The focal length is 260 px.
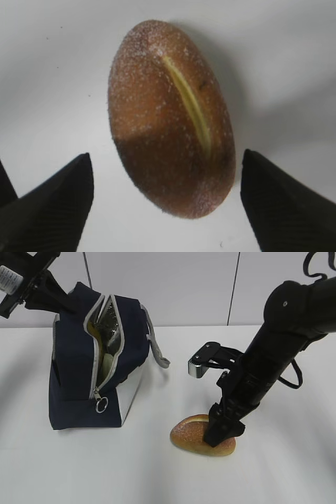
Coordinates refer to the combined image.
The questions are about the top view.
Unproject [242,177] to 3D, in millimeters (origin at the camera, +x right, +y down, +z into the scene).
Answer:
(34, 28, 119)

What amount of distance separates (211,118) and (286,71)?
0.258ft

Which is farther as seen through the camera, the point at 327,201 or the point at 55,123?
the point at 55,123

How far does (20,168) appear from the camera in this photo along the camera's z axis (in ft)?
0.69

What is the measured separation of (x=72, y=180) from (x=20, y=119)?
14.1 centimetres

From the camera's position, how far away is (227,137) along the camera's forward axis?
0.12m

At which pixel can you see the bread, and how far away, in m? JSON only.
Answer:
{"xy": [168, 121], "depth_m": 0.109}

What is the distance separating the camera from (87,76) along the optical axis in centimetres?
19.2

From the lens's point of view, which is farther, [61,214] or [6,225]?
[61,214]

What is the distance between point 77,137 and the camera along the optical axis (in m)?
0.20

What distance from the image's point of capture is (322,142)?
160 mm

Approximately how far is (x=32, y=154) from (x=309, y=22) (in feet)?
0.72

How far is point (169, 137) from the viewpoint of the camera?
0.357ft

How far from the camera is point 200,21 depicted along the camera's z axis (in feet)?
0.56

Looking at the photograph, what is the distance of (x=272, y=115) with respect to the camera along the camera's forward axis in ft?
0.54

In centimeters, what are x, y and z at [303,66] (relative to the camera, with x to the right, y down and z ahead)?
(8.2, -3.1, 15.9)

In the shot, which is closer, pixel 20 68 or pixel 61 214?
pixel 61 214

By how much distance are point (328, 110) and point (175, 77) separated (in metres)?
0.10
